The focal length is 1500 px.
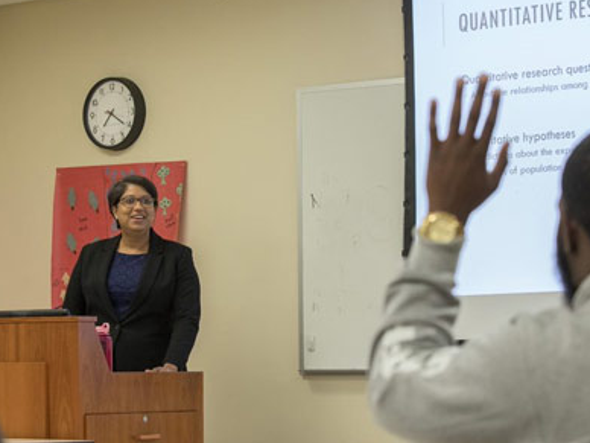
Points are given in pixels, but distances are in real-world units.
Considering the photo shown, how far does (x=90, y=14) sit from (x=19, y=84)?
0.62 metres

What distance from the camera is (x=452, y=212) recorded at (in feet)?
6.67

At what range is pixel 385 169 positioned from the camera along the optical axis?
22.3 feet

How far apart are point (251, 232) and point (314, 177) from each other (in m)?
0.46

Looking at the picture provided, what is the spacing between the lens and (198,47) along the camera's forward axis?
7501 millimetres

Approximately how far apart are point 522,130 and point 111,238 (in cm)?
199

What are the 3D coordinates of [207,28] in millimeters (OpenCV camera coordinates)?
(-433, -958, 7478)

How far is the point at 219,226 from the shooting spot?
24.2 ft

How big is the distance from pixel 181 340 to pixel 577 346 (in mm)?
4858

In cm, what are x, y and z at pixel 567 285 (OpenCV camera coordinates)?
(37, 9, 203)

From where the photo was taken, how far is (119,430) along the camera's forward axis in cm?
580

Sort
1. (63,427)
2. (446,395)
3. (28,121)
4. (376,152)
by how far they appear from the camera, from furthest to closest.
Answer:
(28,121)
(376,152)
(63,427)
(446,395)

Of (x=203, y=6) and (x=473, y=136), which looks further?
(x=203, y=6)

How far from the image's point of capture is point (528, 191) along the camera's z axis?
633cm

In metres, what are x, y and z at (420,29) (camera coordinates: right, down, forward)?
(0.56, -0.85, 6.64)

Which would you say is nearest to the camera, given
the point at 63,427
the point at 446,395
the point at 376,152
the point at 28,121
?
the point at 446,395

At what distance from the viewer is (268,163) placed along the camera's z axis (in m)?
7.23

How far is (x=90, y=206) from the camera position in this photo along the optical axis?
7.78 m

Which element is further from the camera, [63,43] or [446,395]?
[63,43]

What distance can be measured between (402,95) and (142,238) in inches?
52.4

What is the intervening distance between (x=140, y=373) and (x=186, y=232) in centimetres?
166

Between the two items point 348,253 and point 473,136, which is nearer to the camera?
point 473,136

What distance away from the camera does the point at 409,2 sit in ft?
21.9
